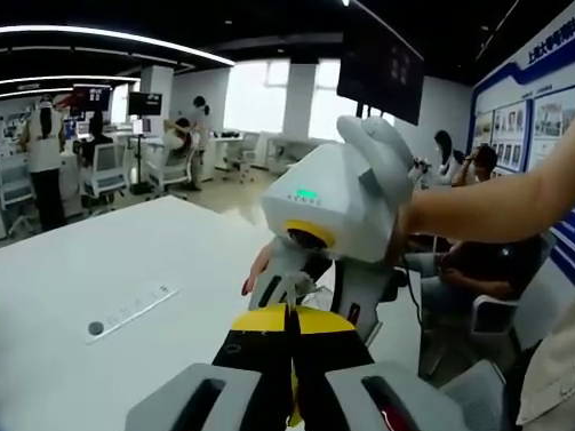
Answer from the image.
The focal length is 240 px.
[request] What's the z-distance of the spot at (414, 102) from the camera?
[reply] Around 905 mm.
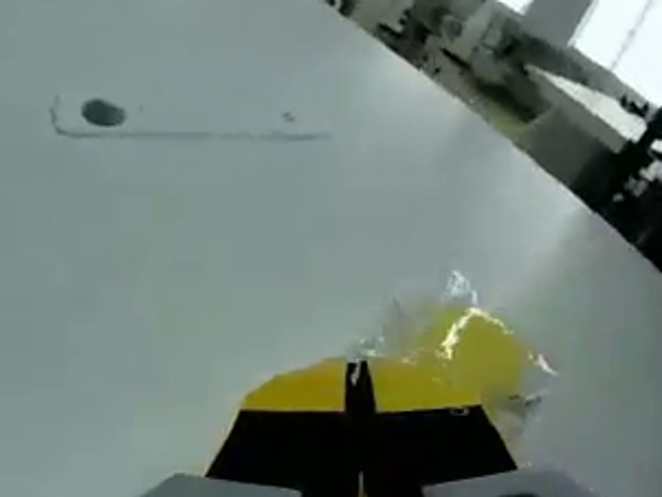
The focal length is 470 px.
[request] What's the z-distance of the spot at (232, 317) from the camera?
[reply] Around 282 mm.
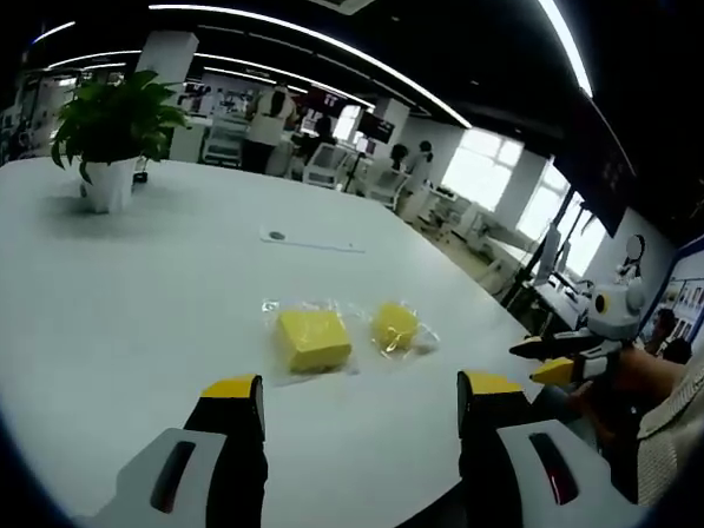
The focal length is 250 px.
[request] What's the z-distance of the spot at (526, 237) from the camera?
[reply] Around 3910 mm.
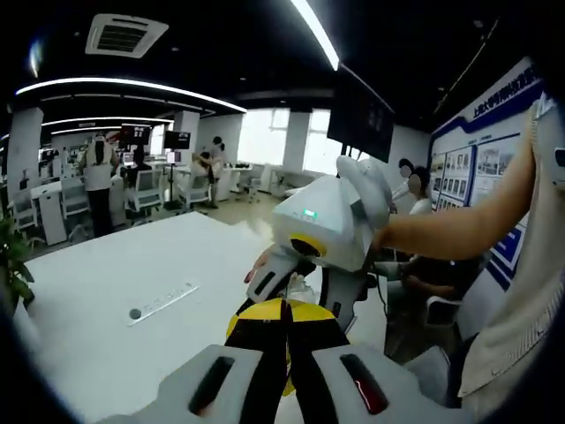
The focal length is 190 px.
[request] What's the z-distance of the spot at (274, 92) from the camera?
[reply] Around 3976 mm.
